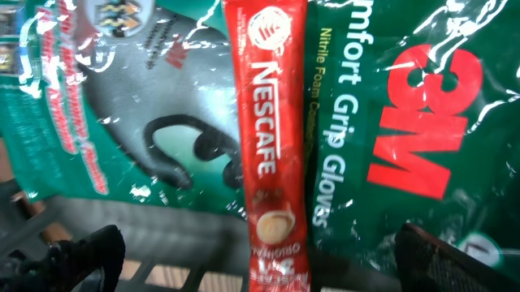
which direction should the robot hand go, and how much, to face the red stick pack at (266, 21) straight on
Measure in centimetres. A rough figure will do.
Right by 0 centimeters, up by 7 centimeters.
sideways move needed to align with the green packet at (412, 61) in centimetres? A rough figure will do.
Right by 6 centimeters.
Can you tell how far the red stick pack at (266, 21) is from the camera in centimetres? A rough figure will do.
About 9 centimeters.
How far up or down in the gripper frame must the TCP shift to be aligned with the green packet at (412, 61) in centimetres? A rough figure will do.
Up by 6 centimeters.
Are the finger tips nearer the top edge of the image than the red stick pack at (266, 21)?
No.
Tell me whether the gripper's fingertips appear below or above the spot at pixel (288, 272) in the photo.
Above.
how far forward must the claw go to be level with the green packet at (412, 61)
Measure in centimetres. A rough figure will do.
About 3 centimeters.
